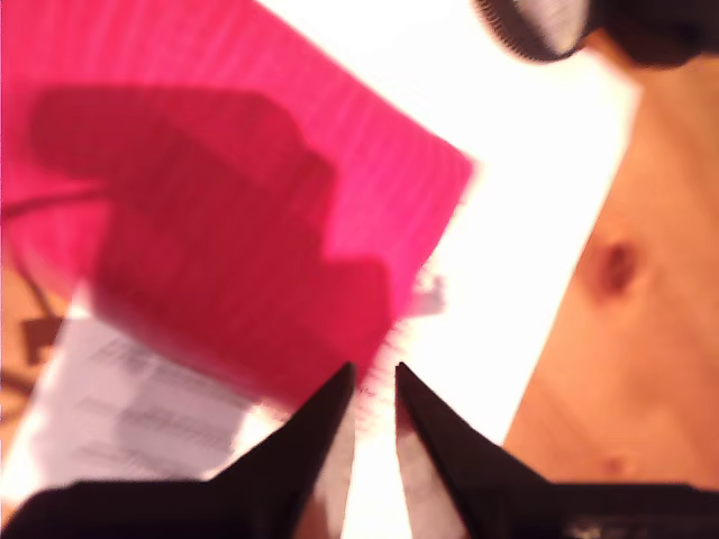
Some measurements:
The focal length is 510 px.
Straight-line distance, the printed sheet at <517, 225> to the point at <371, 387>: 11.1 centimeters.
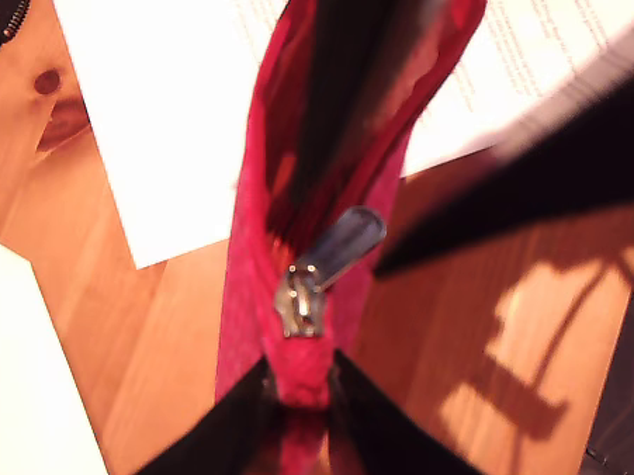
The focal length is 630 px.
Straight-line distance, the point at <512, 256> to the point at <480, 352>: 5.1 centimeters.
